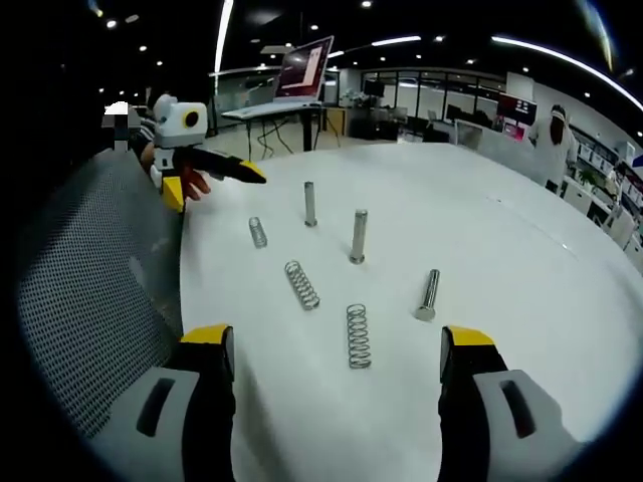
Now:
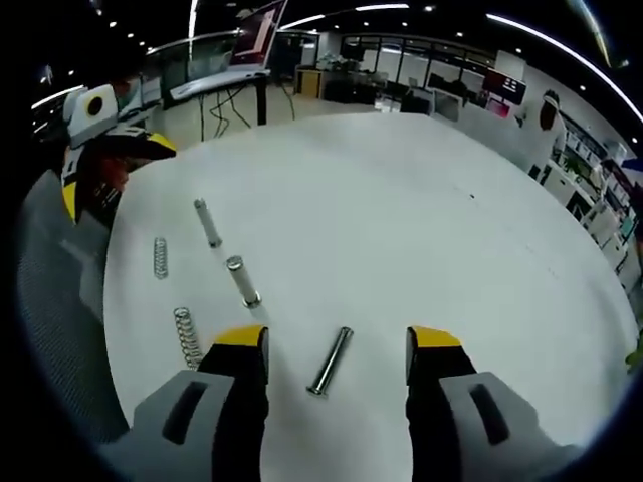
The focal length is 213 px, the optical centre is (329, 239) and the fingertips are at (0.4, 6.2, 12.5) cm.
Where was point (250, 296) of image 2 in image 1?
[359, 252]
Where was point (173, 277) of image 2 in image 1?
[270, 247]
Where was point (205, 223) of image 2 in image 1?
[308, 203]
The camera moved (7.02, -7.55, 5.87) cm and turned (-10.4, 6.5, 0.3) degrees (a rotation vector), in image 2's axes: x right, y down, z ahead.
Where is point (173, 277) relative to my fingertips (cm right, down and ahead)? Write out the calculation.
In image 1: (270, 247)
Lens distortion: too large to triangulate
Depth by eye ≈ 17.9 cm
Right of the camera ≈ -16.5 cm
Down from the camera ≈ 4.1 cm
From the fingertips = (right, down, depth) − fingertips = (-16.5, 4.1, 17.9) − (0.4, 6.2, 12.5) = (-16.9, -2.1, 5.4) cm
Would closing now pinch that exact spot? no
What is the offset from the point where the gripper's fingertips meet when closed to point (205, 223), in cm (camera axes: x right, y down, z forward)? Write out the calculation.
In image 1: (308, 203)
Lens distortion: too large to triangulate
Depth by eye ≈ 18.8 cm
Right of the camera ≈ -12.4 cm
Down from the camera ≈ -1.6 cm
From the fingertips = (right, down, depth) − fingertips = (-12.4, -1.6, 18.8) − (0.4, 6.2, 12.5) = (-12.8, -7.8, 6.3) cm
Would closing now pinch that exact spot? no
